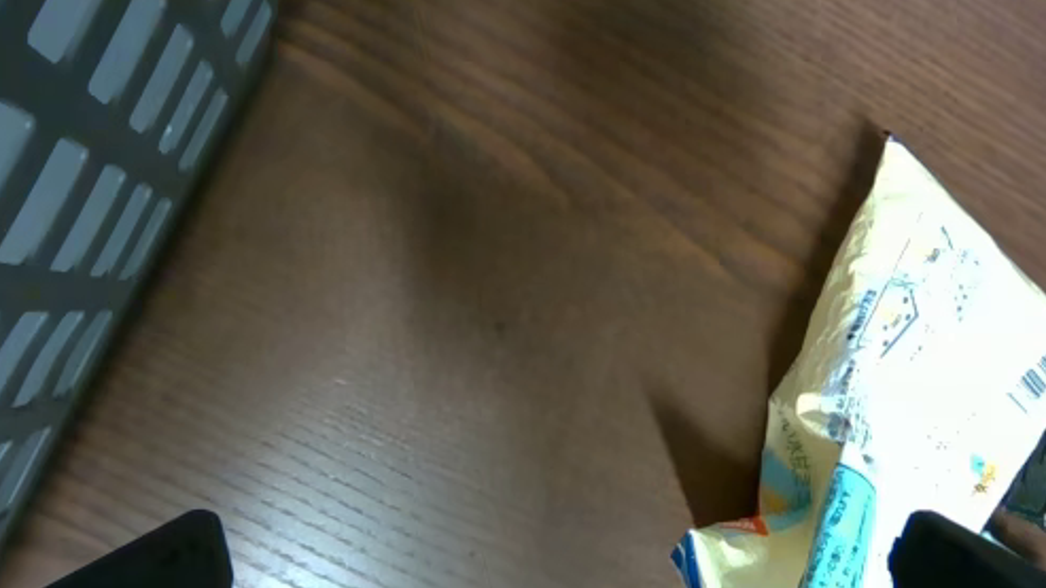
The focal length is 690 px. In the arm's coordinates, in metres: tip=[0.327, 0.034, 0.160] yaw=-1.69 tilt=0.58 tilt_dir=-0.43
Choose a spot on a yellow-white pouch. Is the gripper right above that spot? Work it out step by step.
Yellow-white pouch: at (943, 361)
Where the gripper would land: (463, 436)
Error right in the picture ~ 0.168 m
Error up in the picture ~ 0.030 m
Picture right, in the arm's axes = (cos(yaw), sin(yaw)) = (cos(-1.69), sin(-1.69)) = (-0.119, -0.993)
Picture up, in the arm's axes = (-sin(yaw), cos(yaw)) = (0.993, -0.119)
Move = error right * picture right + error up * picture up = 0.168 * (-0.119, -0.993) + 0.030 * (0.993, -0.119) = (0.010, -0.170) m
Goal = tip + move = (0.327, 0.034) + (0.010, -0.170) = (0.337, -0.136) m
Distance to move = sqrt(0.010**2 + (-0.170)**2) = 0.170 m
Lined up (within 0.02 m)? 0.170 >= 0.02, so no
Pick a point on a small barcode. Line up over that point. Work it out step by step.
Small barcode: at (1042, 374)
Where the gripper would land: (463, 436)
Error right in the picture ~ 0.218 m
Error up in the picture ~ 0.026 m
Picture right, in the arm's axes = (cos(yaw), sin(yaw)) = (cos(-1.69), sin(-1.69)) = (-0.119, -0.993)
Picture up, in the arm's axes = (-sin(yaw), cos(yaw)) = (0.993, -0.119)
Move = error right * picture right + error up * picture up = 0.218 * (-0.119, -0.993) + 0.026 * (0.993, -0.119) = (0.000, -0.220) m
Goal = tip + move = (0.327, 0.034) + (0.000, -0.220) = (0.327, -0.186) m
Distance to move = sqrt(0.000**2 + (-0.220)**2) = 0.220 m
Lined up before moving (within 0.02 m)? 0.220 >= 0.02, so no
